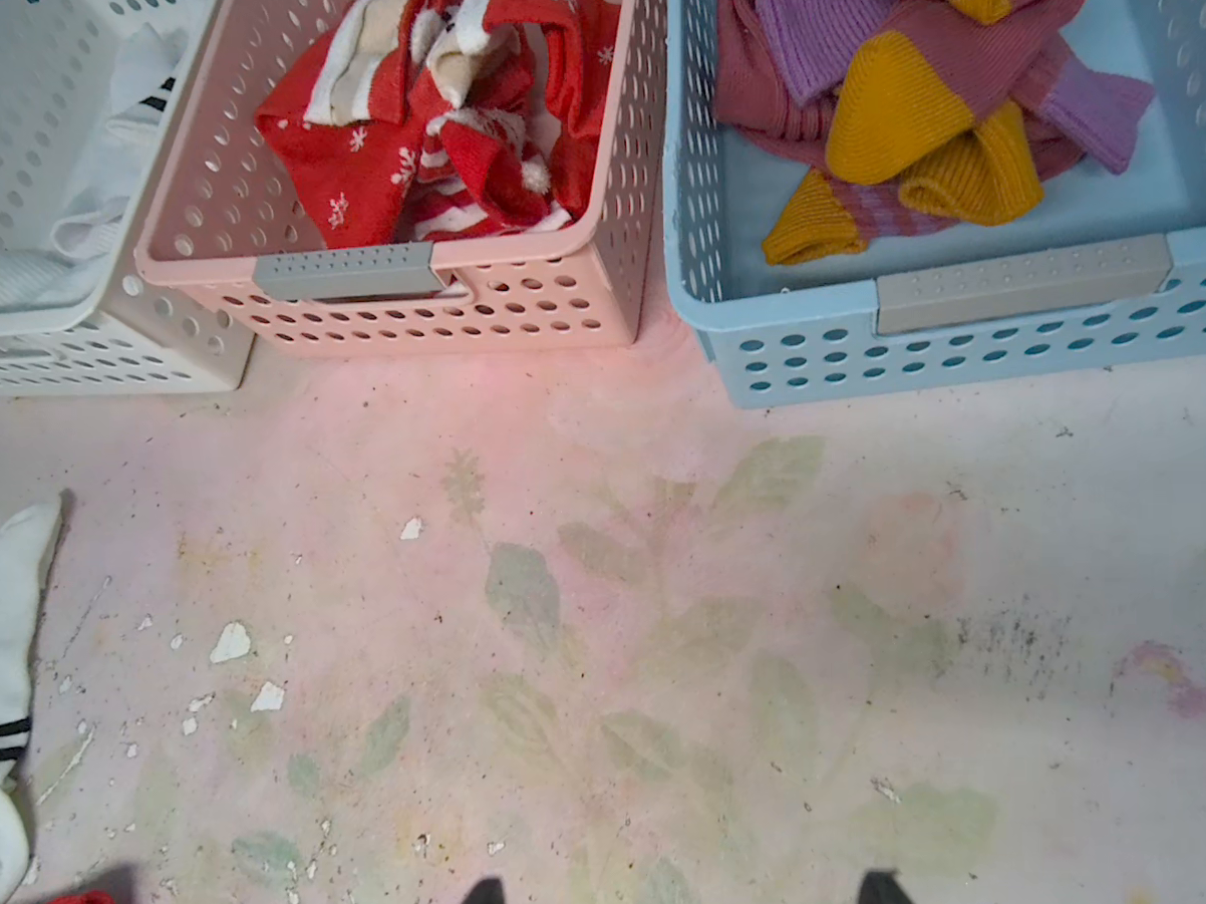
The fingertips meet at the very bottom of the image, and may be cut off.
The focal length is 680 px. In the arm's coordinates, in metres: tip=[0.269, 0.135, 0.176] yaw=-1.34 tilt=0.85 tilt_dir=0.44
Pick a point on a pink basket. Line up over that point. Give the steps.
Pink basket: at (518, 291)
Spot straight below the gripper: (772, 832)
Error right in the picture: about -0.091 m
Error up in the picture: about 0.196 m
Picture right, in the arm's axes = (cos(yaw), sin(yaw)) = (cos(-1.34), sin(-1.34)) = (0.229, -0.973)
Picture up, in the arm's axes = (-sin(yaw), cos(yaw)) = (0.973, 0.229)
Move = error right * picture right + error up * picture up = -0.091 * (0.229, -0.973) + 0.196 * (0.973, 0.229) = (0.170, 0.133) m
New position = tip + move = (0.269, 0.135) + (0.170, 0.133) = (0.439, 0.268) m
Distance to move = sqrt(0.170^2 + 0.133^2) = 0.216 m
Lined up already (within 0.02 m)? 0.216 >= 0.02, so no
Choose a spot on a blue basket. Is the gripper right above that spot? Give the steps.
Blue basket: at (1147, 266)
Spot straight below the gripper: (772, 832)
Error right in the picture: about 0.122 m
Error up in the picture: about 0.147 m
Picture right, in the arm's axes = (cos(yaw), sin(yaw)) = (cos(-1.34), sin(-1.34)) = (0.229, -0.973)
Picture up, in the arm's axes = (-sin(yaw), cos(yaw)) = (0.973, 0.229)
Move = error right * picture right + error up * picture up = 0.122 * (0.229, -0.973) + 0.147 * (0.973, 0.229) = (0.171, -0.085) m
New position = tip + move = (0.269, 0.135) + (0.171, -0.085) = (0.440, 0.050) m
Distance to move = sqrt(0.171^2 + (-0.085)^2) = 0.191 m
Lined up (within 0.02 m)? 0.191 >= 0.02, so no
